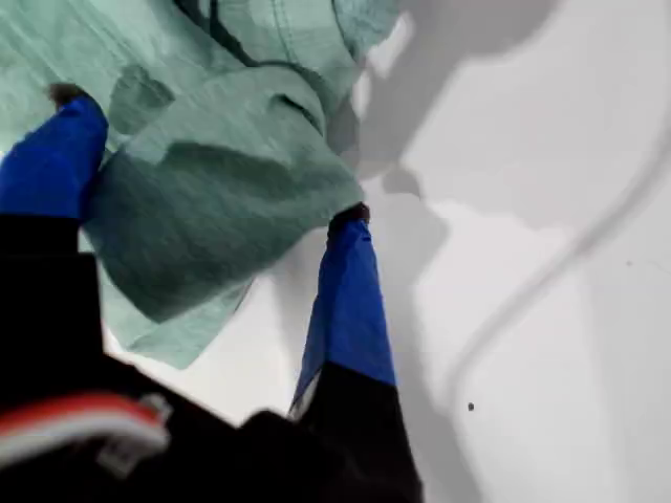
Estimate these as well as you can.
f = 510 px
- How far from the camera would you say the spot at pixel (289, 371) is?
- approx. 220 mm
- Please report the distance between the lens and the white table near (544, 345).
- approx. 178 mm
- How far from the camera would you say the spot at pixel (256, 328) is?
- approx. 217 mm
- From where this photo was taken, how far away is the spot at pixel (569, 169)?
- approx. 157 mm
- What's the camera depth reading for the spot at pixel (610, 254)?
- approx. 161 mm
- How far does the white table near (544, 345) sit from the spot at pixel (256, 328)?
- approx. 112 mm
